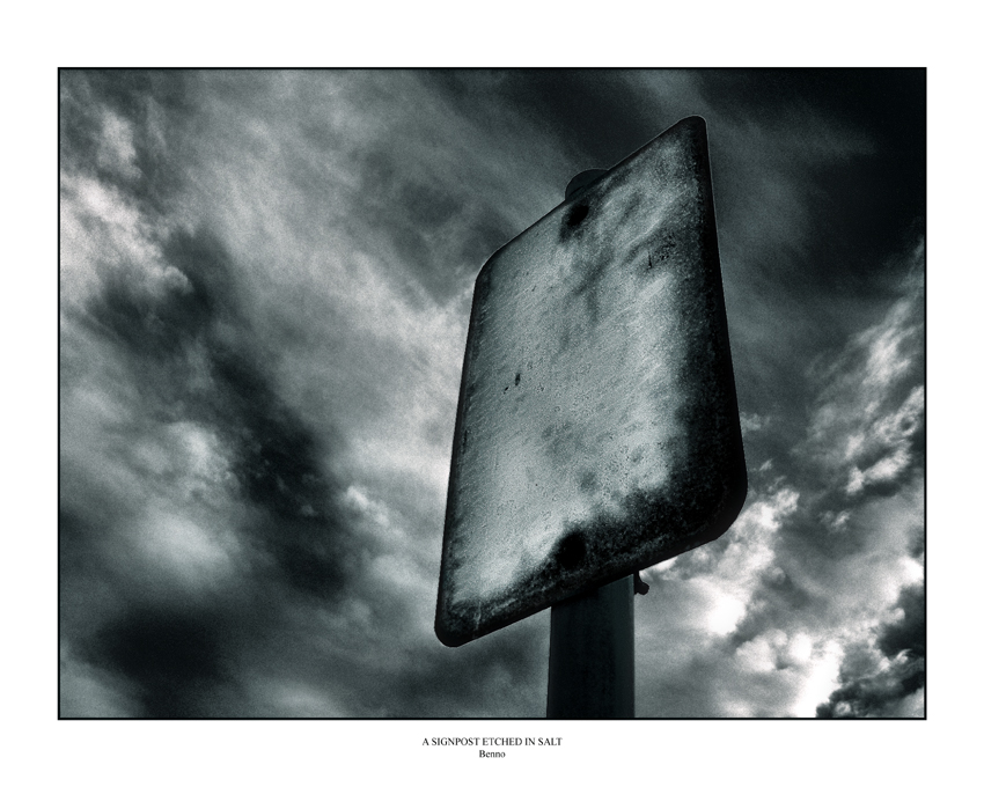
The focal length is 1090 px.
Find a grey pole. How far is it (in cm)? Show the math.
Location: (593, 632)
Edges: (588, 174), (593, 715)
Span in the image = √((593 - 588)² + (715 - 174)²) = 541 px
Physical span ≈ 45.0 cm
Distance from the camera = focal length · physical span / span in the image = 1090 · 45.0 / 541 = 90.7 cm
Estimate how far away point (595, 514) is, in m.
0.94
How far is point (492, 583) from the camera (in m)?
1.02
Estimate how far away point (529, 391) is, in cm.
110.0
